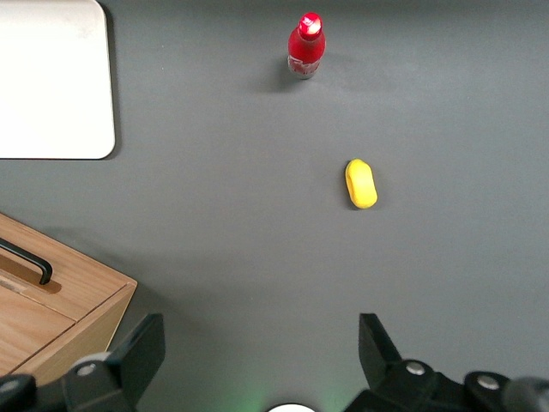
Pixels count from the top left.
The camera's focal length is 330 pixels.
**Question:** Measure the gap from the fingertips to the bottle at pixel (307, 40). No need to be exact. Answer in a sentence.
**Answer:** The separation between the fingertips and the bottle at pixel (307, 40) measures 35cm.

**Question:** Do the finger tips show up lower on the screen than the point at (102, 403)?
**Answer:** No.

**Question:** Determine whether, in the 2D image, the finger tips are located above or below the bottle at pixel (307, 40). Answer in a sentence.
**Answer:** The finger tips appear below the bottle at pixel (307, 40) in the 2D image.

